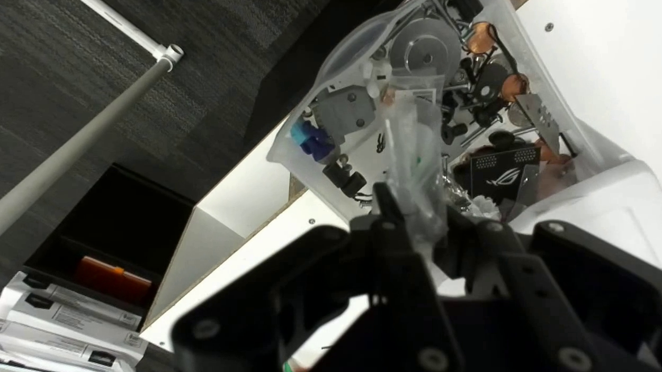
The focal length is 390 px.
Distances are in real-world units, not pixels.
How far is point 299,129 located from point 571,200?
0.17 metres

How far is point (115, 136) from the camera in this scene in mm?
1241

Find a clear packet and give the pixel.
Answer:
(415,153)

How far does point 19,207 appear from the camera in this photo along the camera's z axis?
1.969 ft

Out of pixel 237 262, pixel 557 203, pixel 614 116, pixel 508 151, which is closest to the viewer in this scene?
pixel 557 203

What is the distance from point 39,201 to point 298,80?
1.15 m

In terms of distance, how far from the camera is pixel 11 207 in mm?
590

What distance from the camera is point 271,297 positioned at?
9.2 centimetres

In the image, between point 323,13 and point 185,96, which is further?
point 185,96

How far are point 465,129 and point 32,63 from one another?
131.4cm

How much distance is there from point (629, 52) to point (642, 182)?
21.0 centimetres

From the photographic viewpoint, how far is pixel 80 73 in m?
1.14

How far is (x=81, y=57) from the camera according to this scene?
1.12 metres

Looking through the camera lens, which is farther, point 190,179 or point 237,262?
point 190,179

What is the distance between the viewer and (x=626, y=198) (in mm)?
232

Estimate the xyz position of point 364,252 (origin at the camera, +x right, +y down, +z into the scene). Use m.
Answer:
(0.010, 0.021, 0.121)

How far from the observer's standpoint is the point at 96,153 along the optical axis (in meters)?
1.27

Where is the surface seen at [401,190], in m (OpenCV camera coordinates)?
(0.028, 0.002, 0.157)
